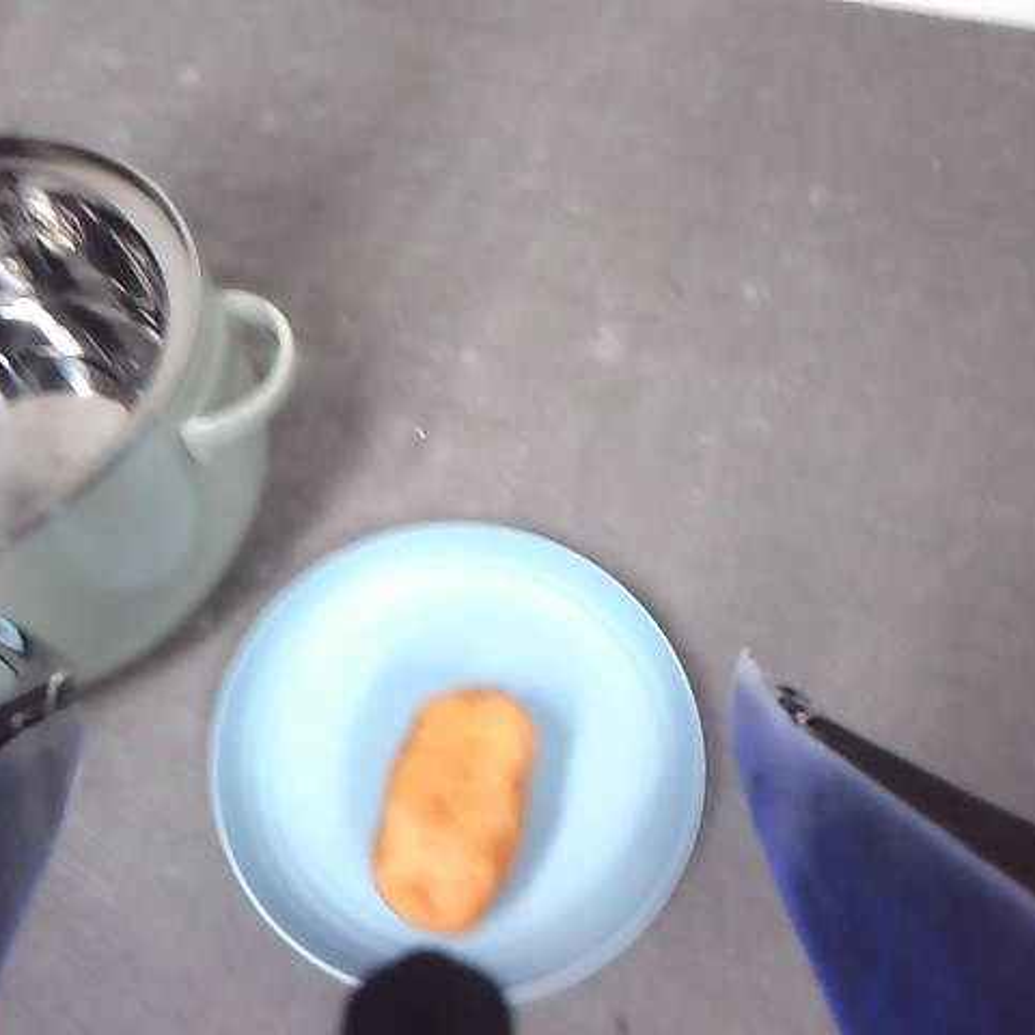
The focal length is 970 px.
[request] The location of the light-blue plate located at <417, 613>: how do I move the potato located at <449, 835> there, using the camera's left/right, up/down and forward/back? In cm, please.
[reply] 1.1 left / 6.9 up / 9.8 forward
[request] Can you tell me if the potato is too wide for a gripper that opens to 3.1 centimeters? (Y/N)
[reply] Y.
